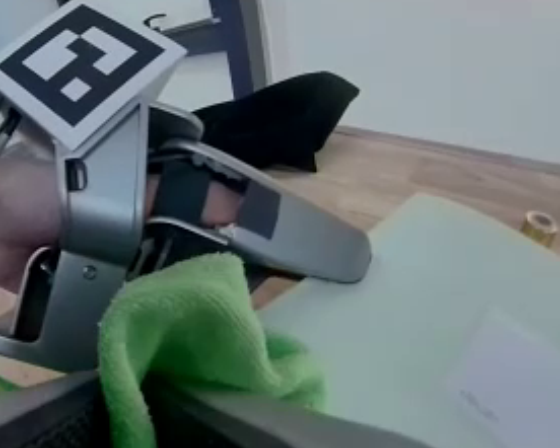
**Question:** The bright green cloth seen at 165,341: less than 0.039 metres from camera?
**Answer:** no

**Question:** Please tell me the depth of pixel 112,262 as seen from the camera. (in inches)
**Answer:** 3.6

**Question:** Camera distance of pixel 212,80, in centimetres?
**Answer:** 97.1

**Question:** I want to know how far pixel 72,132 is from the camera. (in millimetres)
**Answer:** 79

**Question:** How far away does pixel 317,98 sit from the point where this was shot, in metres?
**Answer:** 0.377

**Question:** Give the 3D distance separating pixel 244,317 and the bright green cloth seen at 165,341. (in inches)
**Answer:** 1.1

